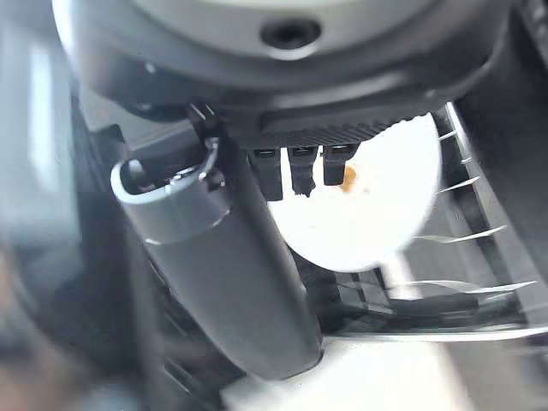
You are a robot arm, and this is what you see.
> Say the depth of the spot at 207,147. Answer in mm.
61
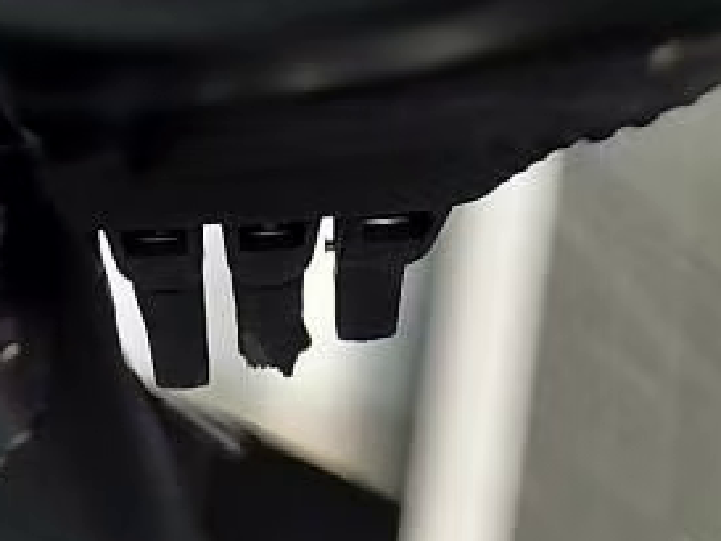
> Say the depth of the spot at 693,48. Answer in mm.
63
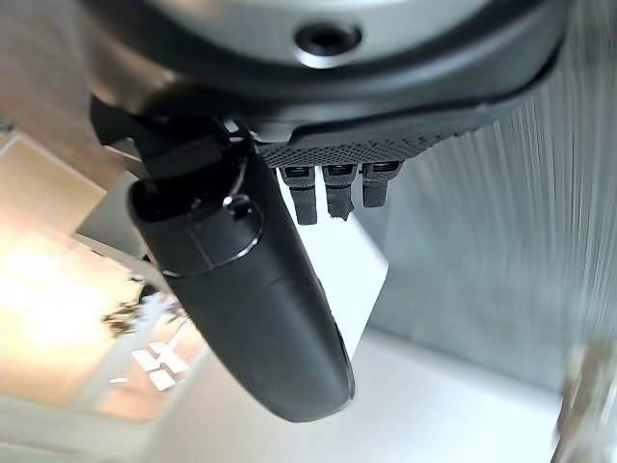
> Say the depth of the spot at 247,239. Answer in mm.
69
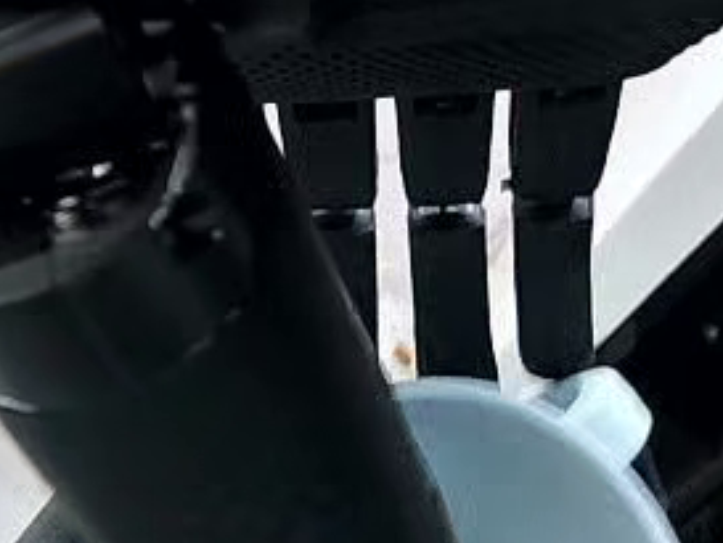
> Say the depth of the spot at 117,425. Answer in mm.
69
